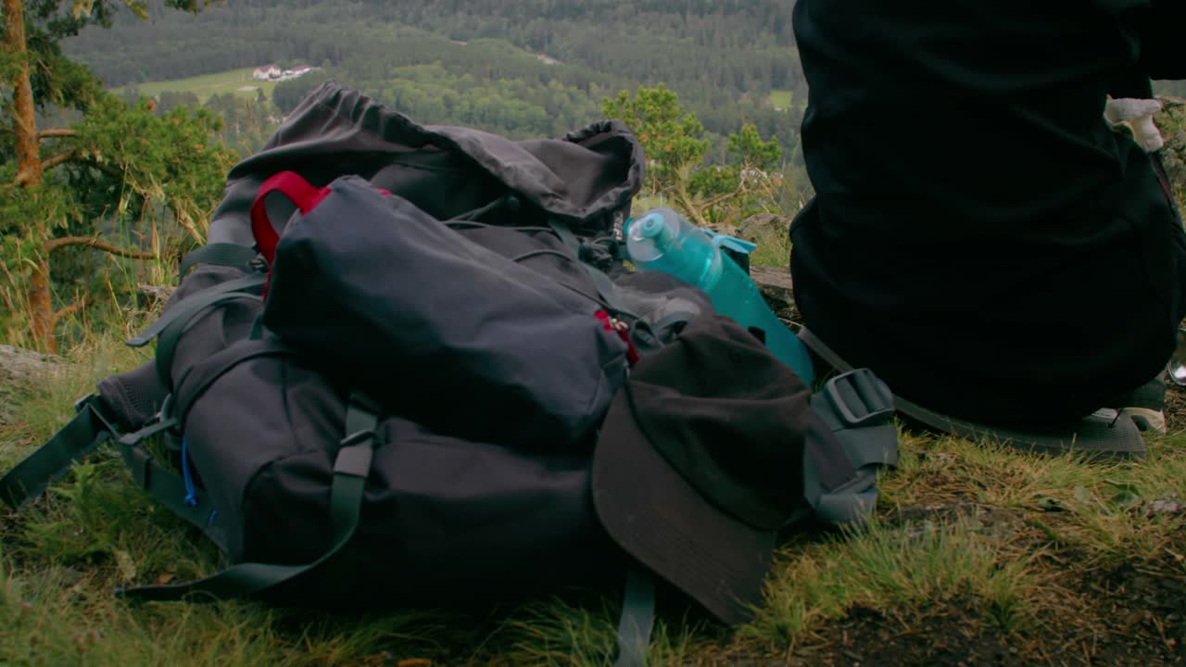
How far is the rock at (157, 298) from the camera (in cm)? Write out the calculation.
Opposite edges: (136, 291), (172, 293)
Actual span ≈ 16.2 cm
Span in the image = √((172 - 136)² + (293 - 291)²) = 36 px
Focal length ≈ 790 px
Depth = focal length × actual span / span in the image = 790 × 16.2 / 36 = 355.5 cm
